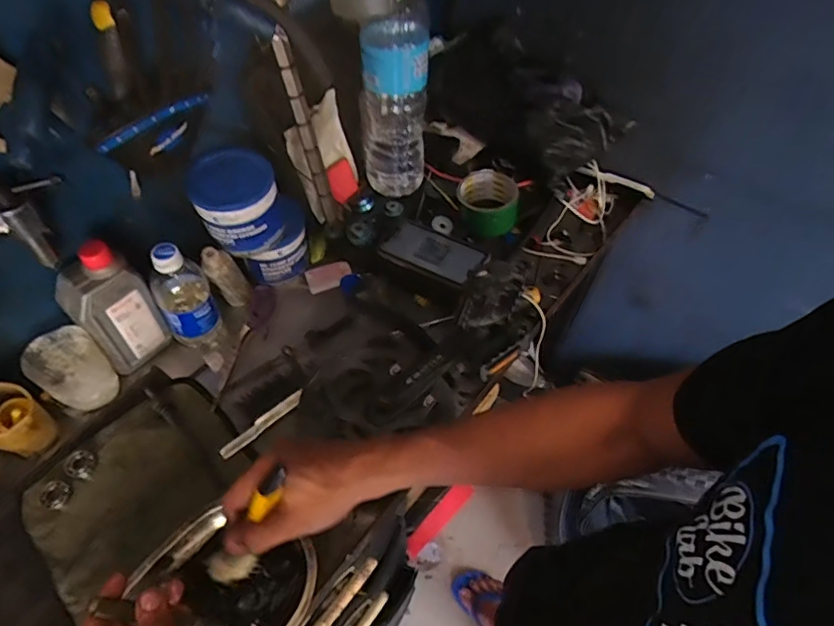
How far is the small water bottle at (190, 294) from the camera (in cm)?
65.7
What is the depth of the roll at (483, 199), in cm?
76.9
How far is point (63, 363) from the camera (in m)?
0.592
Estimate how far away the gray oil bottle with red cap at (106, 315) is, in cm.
63.2
